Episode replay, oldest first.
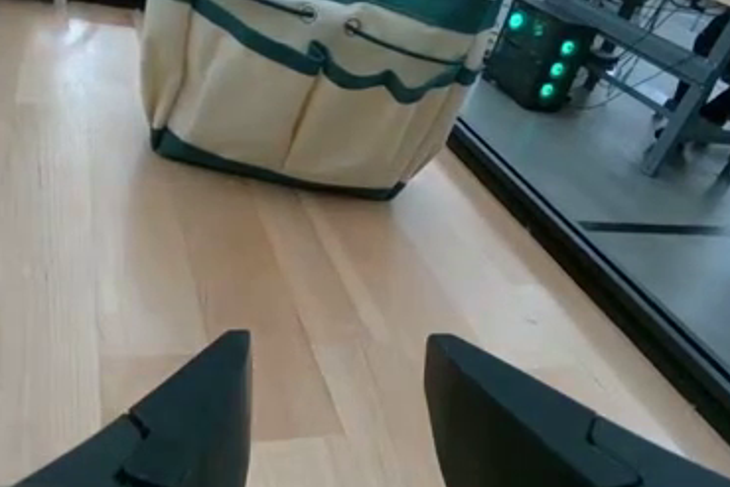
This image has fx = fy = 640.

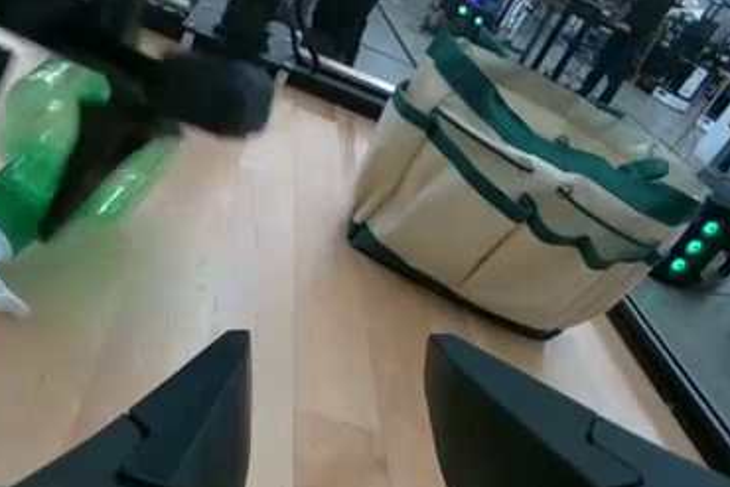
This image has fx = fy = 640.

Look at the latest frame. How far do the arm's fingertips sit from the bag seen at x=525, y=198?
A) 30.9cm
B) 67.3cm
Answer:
A
